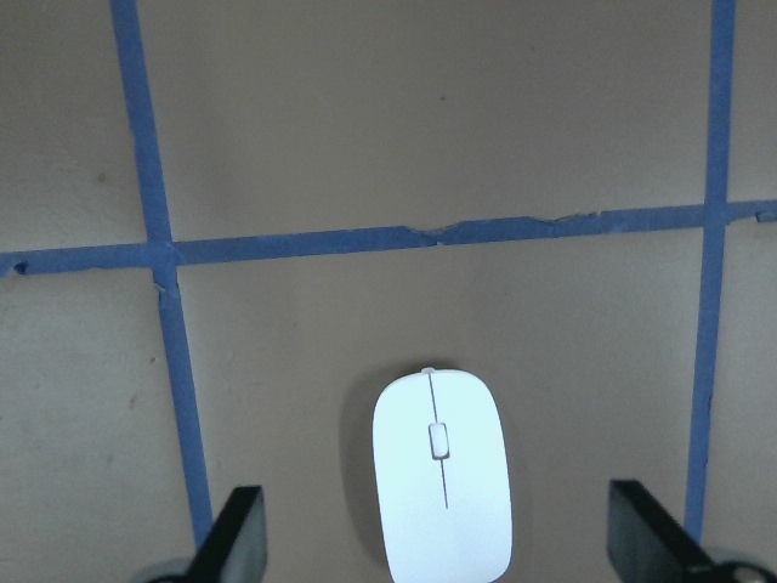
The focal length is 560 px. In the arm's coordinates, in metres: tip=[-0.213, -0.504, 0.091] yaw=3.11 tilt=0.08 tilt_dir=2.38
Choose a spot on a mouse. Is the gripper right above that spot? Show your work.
Mouse: pixel (438, 440)
Spot straight below the gripper: (406, 394)
Offset right in the image ~ 0.013 m
Offset up in the image ~ -0.019 m
Image right, in the arm's axes = (cos(yaw), sin(yaw)) = (cos(3.11), sin(3.11)) = (-1.000, 0.032)
Image up, in the arm's axes = (-sin(yaw), cos(yaw)) = (-0.032, -1.000)
Move = offset right * image right + offset up * image up = 0.013 * (-1.000, 0.032) + (-0.019) * (-0.032, -1.000) = (-0.012, 0.019) m
Target = tip + move = (-0.213, -0.504) + (-0.012, 0.019) = (-0.225, -0.485) m
Length of the move = sqrt((-0.012)**2 + 0.019**2) = 0.022 m
Lined up (within 0.02 m)? 0.022 >= 0.02, so no
